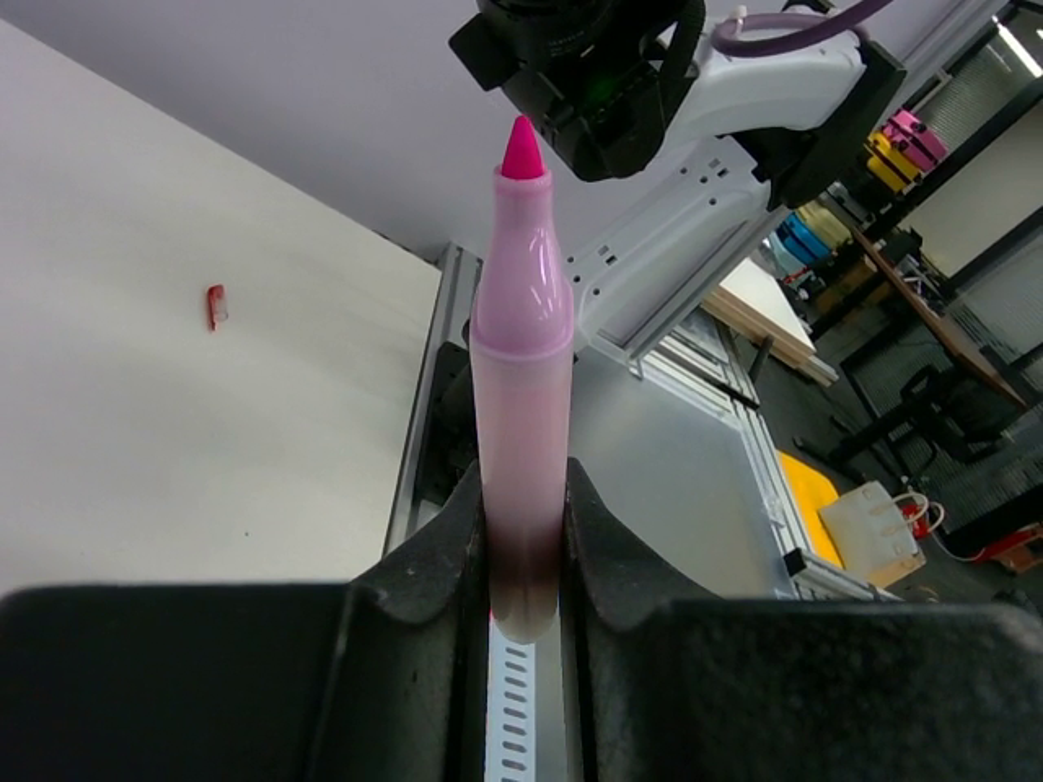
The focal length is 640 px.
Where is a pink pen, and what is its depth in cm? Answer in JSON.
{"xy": [523, 300], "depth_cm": 8.3}
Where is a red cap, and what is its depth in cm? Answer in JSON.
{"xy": [523, 162], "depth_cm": 7.7}
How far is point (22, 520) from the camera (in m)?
0.337
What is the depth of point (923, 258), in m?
4.429
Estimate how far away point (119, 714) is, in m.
0.031
